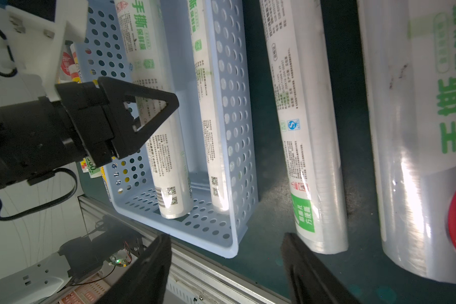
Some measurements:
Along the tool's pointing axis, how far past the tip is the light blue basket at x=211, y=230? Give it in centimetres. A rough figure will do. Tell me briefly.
Approximately 8cm.
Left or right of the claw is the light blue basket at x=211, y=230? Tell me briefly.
The answer is left.
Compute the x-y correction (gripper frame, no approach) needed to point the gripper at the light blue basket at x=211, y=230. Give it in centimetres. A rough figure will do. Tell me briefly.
It's 2cm to the left and 8cm down.
